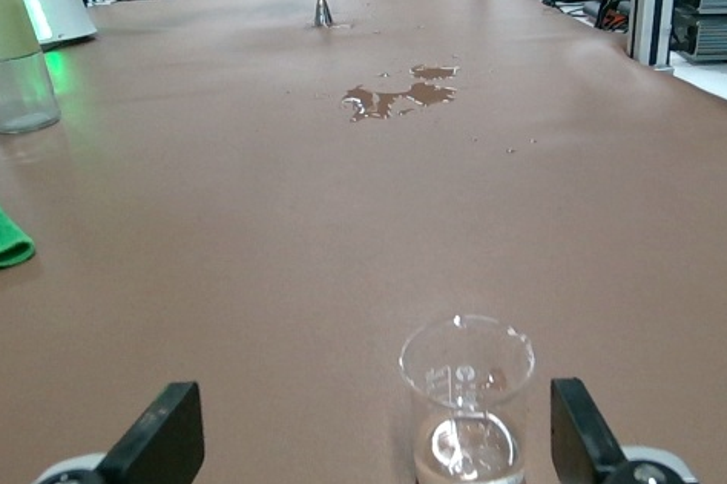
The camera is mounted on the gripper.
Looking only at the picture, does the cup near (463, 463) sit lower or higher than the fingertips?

lower

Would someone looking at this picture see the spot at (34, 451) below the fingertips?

yes

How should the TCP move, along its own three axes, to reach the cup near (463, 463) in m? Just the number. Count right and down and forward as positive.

[+0.030, +0.065, +0.065]

